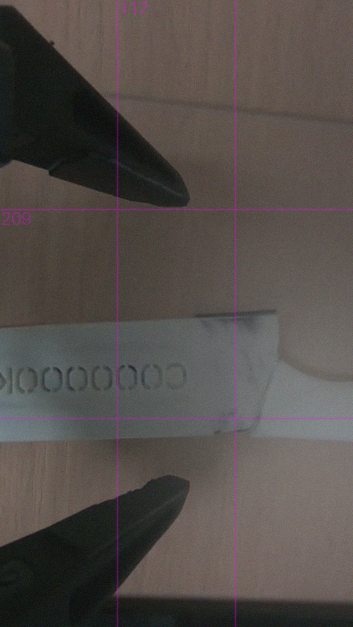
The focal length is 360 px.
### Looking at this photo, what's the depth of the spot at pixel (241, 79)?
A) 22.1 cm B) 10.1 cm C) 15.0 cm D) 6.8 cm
C) 15.0 cm

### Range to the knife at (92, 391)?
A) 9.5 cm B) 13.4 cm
B) 13.4 cm

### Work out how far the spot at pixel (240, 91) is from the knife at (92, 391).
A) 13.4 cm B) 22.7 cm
A) 13.4 cm

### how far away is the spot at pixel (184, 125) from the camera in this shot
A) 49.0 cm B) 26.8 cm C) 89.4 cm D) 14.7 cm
D) 14.7 cm

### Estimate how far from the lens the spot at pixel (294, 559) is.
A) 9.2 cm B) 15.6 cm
B) 15.6 cm

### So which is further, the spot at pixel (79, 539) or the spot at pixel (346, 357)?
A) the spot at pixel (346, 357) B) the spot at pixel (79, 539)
A) the spot at pixel (346, 357)

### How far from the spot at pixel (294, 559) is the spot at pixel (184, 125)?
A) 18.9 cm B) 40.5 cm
A) 18.9 cm

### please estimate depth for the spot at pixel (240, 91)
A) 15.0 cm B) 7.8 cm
A) 15.0 cm

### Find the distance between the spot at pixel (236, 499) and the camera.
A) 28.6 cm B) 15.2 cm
B) 15.2 cm

